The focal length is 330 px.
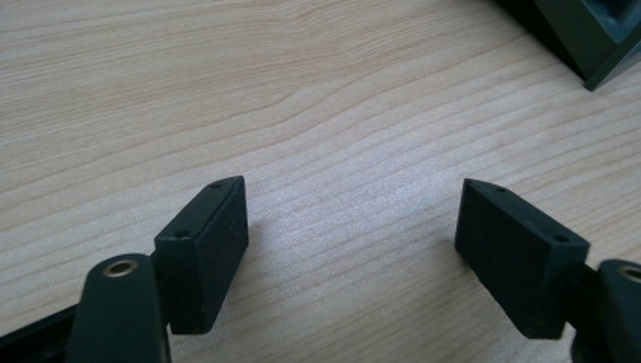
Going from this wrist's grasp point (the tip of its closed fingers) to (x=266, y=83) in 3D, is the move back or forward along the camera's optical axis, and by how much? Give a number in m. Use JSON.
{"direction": "forward", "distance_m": 0.029}

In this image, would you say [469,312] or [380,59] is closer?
[469,312]

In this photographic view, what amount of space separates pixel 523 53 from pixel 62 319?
0.624 ft

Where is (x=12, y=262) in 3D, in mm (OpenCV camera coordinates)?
(-99, 26, 105)

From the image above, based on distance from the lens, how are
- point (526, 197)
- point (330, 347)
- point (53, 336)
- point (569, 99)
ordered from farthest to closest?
point (569, 99)
point (526, 197)
point (330, 347)
point (53, 336)

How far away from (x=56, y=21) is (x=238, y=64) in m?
0.098

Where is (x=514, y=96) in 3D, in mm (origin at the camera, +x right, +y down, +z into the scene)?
(83, -37, 140)

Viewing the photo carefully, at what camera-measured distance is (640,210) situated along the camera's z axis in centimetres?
11.4

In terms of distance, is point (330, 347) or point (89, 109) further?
point (89, 109)

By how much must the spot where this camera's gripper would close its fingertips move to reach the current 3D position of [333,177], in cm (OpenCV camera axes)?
(-0.5, -0.9, 0.7)

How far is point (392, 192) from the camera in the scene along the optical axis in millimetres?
118

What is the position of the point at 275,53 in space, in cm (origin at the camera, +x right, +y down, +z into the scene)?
(-2.1, -5.9, 15.1)

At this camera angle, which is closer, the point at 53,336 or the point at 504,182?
the point at 53,336

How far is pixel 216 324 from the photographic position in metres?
0.097

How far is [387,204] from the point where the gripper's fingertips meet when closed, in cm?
1.4

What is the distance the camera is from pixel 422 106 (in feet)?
0.449

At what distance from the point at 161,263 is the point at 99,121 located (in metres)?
0.097

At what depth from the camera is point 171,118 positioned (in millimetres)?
133

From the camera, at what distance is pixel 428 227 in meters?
0.112

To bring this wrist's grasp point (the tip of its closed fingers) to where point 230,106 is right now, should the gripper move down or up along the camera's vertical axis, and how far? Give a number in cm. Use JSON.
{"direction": "up", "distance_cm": 3.9}

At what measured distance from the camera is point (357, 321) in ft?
0.321

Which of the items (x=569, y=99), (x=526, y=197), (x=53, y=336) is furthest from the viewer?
(x=569, y=99)

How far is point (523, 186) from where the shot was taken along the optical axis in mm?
119

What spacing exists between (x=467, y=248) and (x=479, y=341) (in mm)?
28

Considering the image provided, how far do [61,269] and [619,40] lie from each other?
8.51 inches

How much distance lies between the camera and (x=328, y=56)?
150mm

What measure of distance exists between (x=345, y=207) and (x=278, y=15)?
0.356ft
